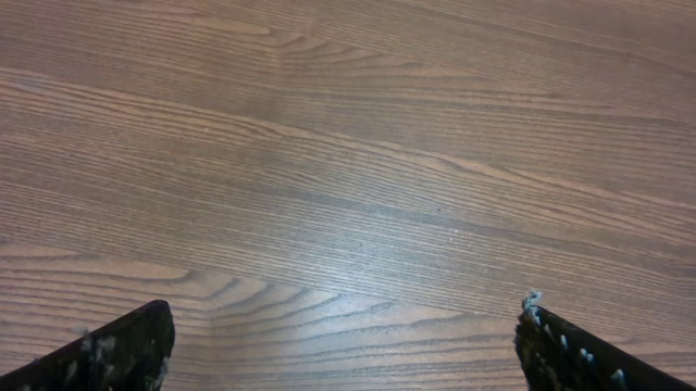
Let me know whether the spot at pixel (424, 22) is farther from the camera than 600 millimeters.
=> No.
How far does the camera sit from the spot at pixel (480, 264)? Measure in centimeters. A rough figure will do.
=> The camera is 35 centimeters from the spot at pixel (480, 264).
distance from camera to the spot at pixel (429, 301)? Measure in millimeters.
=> I'd say 332 millimeters.
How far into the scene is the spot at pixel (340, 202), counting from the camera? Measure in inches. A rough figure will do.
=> Approximately 14 inches.
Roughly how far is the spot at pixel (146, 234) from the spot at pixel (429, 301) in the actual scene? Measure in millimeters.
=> Straight line: 264 millimeters.
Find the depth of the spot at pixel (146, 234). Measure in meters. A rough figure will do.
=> It's about 0.31 meters away.
